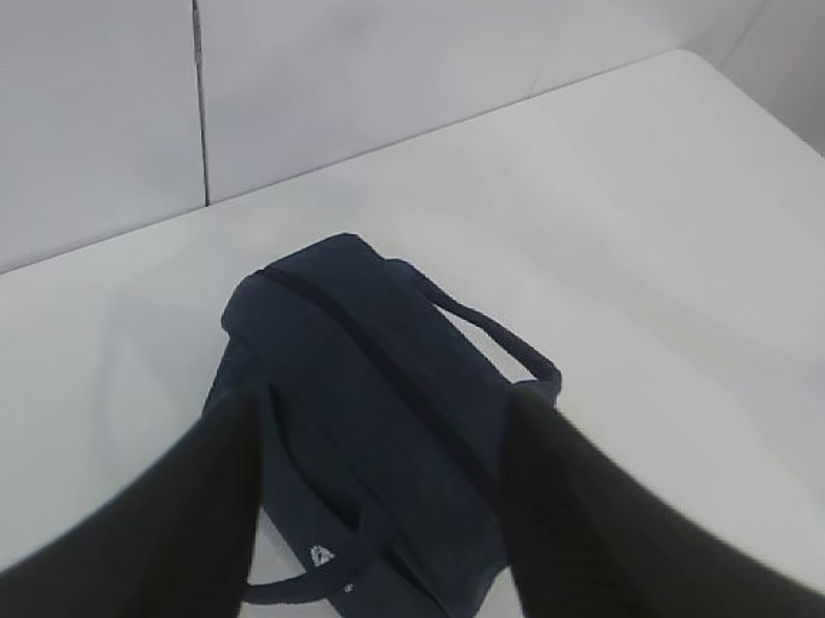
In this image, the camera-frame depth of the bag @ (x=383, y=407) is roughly 36.6 cm.
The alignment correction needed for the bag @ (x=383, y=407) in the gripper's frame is 0.4 cm to the right and 13.4 cm down.
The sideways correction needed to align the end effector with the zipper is 1.4 cm to the right.
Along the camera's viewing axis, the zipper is 37.4 cm out.
